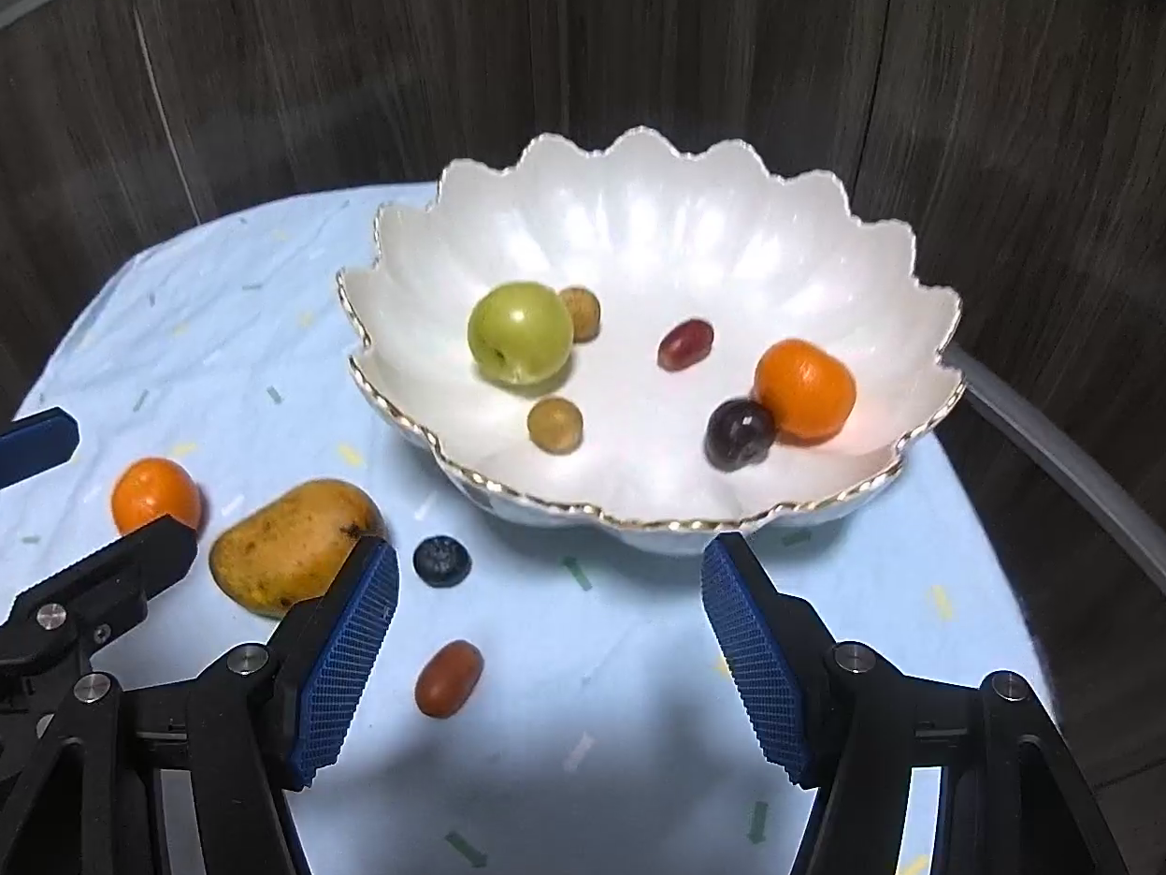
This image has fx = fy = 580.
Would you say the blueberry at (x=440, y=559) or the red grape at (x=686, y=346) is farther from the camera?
the red grape

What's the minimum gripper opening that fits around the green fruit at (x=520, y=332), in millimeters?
47 millimeters

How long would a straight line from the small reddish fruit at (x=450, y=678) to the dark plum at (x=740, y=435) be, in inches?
5.6 inches

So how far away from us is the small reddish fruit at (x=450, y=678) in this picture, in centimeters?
17.4 centimeters

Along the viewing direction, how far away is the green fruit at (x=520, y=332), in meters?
0.247 meters

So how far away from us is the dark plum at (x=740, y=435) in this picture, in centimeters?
22.2 centimeters

